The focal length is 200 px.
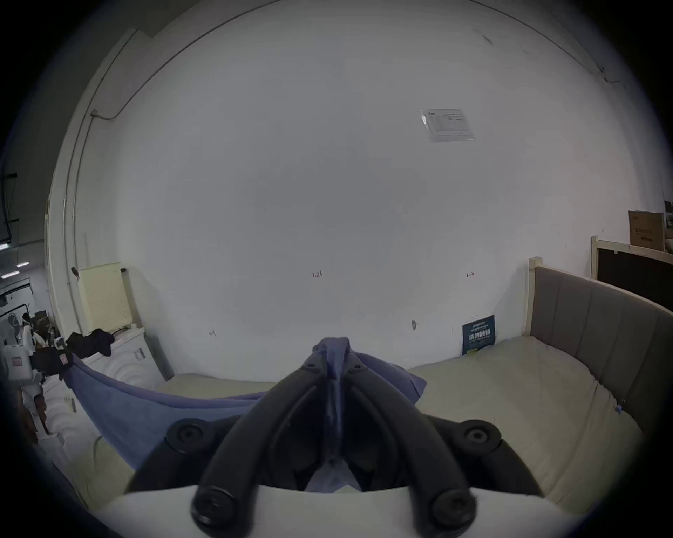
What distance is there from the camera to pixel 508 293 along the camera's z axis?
0.670 meters

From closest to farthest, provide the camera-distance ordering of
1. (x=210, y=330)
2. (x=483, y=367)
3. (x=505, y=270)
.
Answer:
(x=483, y=367) < (x=505, y=270) < (x=210, y=330)

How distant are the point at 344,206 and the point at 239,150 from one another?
0.548 m

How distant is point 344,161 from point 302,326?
673 millimetres

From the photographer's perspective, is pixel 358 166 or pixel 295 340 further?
pixel 295 340

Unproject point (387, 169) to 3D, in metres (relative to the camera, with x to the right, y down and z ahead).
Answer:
(0.187, -0.371, 0.666)

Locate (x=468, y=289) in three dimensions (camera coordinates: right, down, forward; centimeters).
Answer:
(53.4, 8.1, 69.4)

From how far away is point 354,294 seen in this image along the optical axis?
75.0 centimetres

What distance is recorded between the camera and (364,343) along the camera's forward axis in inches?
30.47

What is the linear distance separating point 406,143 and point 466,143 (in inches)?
10.75

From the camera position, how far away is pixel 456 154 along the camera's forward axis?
2.024 ft

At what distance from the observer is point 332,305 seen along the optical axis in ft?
2.512

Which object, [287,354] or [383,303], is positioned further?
[287,354]

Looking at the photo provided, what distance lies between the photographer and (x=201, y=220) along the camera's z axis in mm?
785

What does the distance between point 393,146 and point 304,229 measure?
18.59 inches

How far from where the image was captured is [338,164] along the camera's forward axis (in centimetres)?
68.3

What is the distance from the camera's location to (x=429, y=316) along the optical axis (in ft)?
2.391

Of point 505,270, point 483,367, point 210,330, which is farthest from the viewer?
point 210,330

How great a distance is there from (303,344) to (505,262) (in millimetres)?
949

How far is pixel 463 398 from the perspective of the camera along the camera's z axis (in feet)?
1.539

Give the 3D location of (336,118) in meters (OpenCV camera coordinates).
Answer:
(0.000, -0.605, 0.650)

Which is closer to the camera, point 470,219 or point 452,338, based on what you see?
point 470,219

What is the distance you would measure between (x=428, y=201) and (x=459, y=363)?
0.654 meters
